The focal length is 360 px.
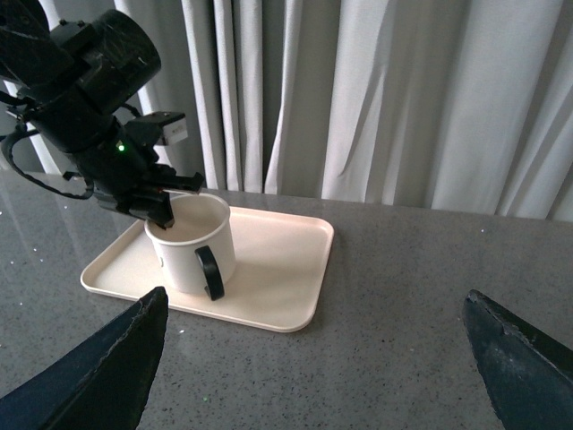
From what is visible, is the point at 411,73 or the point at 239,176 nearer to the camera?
the point at 411,73

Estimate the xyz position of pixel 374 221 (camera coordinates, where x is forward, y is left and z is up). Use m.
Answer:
(0.582, -0.143, -0.004)

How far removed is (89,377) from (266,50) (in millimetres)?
540

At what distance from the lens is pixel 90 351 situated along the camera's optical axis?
7.1 centimetres

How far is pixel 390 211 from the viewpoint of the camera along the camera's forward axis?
0.61 m

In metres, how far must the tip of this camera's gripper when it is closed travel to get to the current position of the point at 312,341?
0.30

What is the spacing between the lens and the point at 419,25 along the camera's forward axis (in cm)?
45.5

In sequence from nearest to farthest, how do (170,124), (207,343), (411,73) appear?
(170,124) → (207,343) → (411,73)

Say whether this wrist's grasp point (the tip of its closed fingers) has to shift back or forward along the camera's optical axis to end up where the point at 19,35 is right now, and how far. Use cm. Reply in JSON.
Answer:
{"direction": "forward", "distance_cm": 13.5}

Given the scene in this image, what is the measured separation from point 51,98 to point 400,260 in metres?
0.43

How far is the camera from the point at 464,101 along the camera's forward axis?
0.50 meters

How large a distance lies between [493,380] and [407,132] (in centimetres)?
50.6

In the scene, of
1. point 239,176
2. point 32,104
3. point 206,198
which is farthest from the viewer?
point 239,176

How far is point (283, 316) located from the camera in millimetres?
406

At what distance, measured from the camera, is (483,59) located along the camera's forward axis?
1.509ft

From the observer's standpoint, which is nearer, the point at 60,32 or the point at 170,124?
the point at 60,32

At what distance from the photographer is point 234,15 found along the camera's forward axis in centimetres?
50.4

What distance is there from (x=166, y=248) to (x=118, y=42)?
198mm

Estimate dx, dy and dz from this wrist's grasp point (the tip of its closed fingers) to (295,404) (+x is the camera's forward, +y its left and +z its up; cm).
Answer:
(22.0, 0.0, -14.5)

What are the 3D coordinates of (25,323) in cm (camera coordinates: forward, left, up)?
(40.0, 29.6, -11.8)

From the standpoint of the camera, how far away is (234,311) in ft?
1.35

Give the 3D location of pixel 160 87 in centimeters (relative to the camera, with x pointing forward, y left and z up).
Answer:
(59.2, 21.0, 22.0)

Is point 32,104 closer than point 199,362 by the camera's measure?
Yes

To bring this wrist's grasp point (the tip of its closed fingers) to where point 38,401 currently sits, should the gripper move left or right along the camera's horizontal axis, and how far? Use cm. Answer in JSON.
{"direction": "left", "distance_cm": 5.0}

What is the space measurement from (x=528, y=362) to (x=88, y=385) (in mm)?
89

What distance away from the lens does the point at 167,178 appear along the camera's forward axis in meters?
0.36

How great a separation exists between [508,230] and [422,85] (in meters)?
0.27
